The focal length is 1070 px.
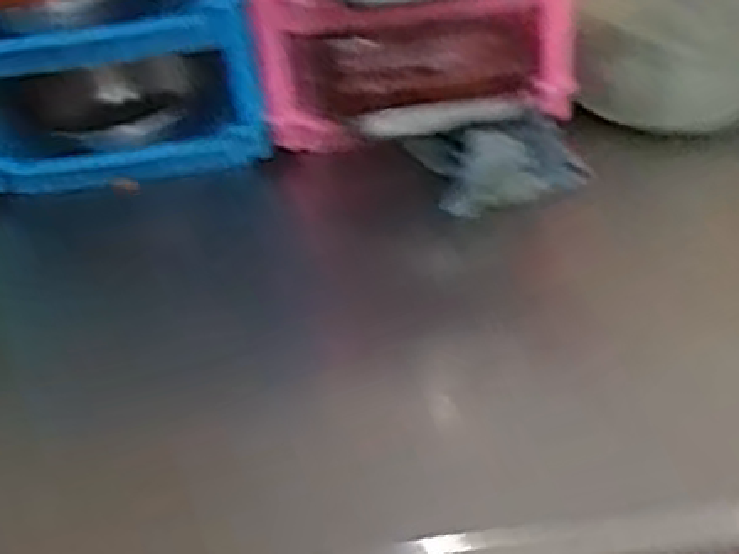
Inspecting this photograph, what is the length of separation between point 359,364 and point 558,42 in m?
0.376

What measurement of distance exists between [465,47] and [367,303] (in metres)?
0.272

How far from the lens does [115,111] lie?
114.1cm

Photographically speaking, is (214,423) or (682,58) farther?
(214,423)

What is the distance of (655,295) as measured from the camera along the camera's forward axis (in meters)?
1.059

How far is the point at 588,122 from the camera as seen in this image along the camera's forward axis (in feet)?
3.420

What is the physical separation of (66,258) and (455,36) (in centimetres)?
44.4

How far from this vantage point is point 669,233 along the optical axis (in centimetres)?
105.1

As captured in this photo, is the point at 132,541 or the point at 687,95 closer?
the point at 687,95

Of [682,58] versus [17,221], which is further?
[17,221]

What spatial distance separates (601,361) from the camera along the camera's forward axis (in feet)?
3.531

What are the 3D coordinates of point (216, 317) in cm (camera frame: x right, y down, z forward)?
(-15.7, 4.1, 110.5)

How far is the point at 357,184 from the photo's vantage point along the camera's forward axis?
105.9 centimetres

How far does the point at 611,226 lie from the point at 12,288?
1.960 feet

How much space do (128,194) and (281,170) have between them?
0.506 feet

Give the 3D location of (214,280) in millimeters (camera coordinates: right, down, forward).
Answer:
(-157, 3, 1092)

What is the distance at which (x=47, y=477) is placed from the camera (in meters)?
1.081

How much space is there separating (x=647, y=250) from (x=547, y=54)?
215mm

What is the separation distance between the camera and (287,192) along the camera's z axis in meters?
1.072

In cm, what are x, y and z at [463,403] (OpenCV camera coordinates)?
(9.5, 12.7, 109.5)

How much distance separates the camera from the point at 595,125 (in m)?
1.042
